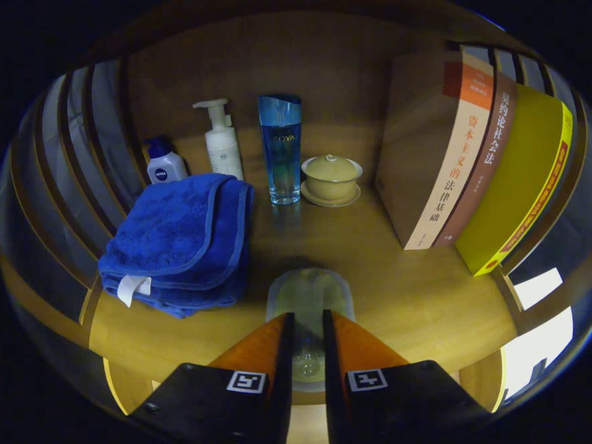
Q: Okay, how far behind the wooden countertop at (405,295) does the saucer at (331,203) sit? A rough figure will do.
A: 107 millimeters.
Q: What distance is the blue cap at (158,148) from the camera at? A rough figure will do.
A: 263 millimeters.
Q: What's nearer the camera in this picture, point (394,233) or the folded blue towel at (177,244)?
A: The folded blue towel at (177,244).
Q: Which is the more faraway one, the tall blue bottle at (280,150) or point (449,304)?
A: The tall blue bottle at (280,150).
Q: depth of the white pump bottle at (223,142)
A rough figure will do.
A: 271 millimeters.
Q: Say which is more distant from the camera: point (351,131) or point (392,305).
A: Point (351,131).
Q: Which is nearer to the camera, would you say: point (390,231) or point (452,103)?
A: Point (452,103).
